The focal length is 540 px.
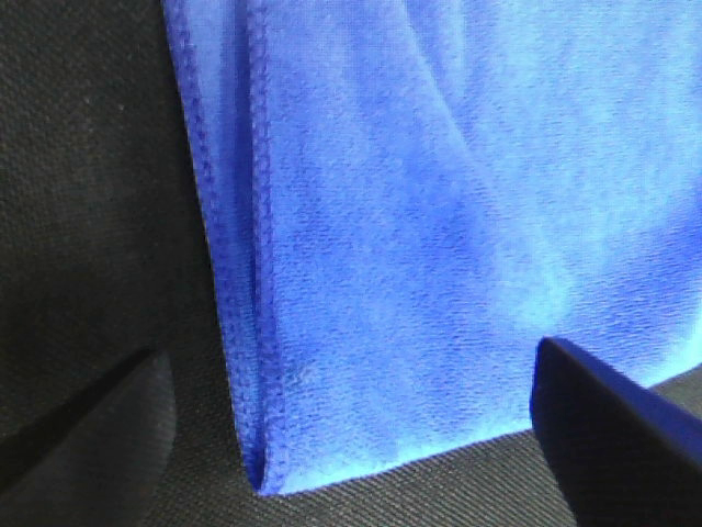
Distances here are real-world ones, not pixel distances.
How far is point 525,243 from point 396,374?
58 millimetres

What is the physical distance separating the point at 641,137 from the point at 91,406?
17.9 cm

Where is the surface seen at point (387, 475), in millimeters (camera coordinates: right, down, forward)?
(12, 75, 172)

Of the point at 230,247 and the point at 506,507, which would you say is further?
the point at 506,507

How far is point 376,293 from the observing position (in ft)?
0.50

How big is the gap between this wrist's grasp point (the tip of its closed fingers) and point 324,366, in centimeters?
2.7

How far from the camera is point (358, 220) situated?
14.9 centimetres

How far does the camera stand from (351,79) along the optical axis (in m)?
0.14

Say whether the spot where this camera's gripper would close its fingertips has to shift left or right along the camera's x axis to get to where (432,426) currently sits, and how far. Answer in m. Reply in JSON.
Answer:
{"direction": "right", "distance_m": 0.025}

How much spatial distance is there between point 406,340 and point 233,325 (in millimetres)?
51

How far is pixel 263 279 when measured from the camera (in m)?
0.14

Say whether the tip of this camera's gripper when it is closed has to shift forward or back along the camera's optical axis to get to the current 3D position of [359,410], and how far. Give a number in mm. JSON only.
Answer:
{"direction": "forward", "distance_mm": 30}

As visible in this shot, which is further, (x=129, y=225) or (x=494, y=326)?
(x=494, y=326)

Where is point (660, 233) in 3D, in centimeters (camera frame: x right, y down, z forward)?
(10.7, -0.2, 18.8)

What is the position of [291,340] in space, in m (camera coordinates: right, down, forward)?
(-0.015, 0.027, 0.142)

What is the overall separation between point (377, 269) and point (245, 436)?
0.06 m

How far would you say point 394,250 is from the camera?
0.507ft

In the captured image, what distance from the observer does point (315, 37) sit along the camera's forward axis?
0.14 m

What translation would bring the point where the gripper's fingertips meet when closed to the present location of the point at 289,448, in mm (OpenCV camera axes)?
(-15, 22, 19)

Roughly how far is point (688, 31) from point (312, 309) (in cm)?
15.7

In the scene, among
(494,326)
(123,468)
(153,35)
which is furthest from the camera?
(494,326)

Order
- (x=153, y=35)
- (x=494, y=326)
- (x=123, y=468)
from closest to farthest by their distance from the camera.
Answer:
(x=123, y=468), (x=153, y=35), (x=494, y=326)

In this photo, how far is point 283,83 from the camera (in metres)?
0.14

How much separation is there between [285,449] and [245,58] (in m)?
0.10

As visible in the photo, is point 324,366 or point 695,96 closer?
point 324,366

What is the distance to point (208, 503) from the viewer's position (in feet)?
0.50

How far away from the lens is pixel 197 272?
0.14 m
